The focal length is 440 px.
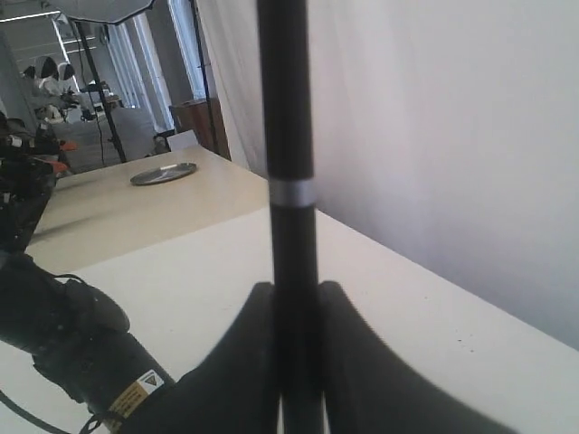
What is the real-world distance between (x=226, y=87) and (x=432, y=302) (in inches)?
66.11

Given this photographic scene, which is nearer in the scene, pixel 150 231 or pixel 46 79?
pixel 150 231

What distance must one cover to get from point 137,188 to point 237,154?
0.58 m

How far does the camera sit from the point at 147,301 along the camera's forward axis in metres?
0.77

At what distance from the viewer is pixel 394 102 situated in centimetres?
76.7

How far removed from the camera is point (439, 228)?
75.4 centimetres

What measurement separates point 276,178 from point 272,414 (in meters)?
0.05

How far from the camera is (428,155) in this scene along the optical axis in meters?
0.72

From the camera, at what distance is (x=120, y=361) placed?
0.36 m

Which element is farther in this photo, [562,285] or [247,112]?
[247,112]

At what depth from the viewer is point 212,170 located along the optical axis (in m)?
1.82

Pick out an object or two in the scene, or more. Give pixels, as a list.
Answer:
- silver band [291,192]

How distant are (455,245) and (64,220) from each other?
126.4 cm

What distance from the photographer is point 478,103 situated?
585 millimetres

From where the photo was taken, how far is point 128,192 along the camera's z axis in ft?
5.59

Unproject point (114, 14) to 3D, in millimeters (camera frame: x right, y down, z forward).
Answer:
(-934, -990, 2417)

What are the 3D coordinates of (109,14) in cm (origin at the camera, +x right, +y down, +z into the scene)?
(-95.3, -98.4, 240.3)
